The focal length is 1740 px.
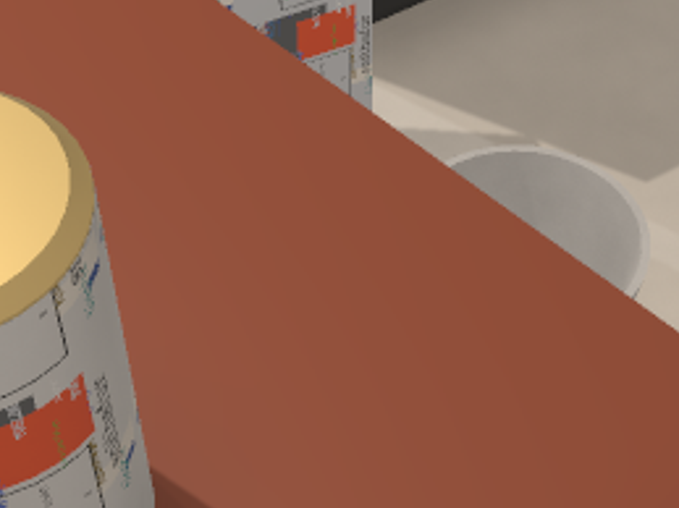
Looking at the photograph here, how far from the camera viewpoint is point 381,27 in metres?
0.81

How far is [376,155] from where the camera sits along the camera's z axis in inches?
19.44

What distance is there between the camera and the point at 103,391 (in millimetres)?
350

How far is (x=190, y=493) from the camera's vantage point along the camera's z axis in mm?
423
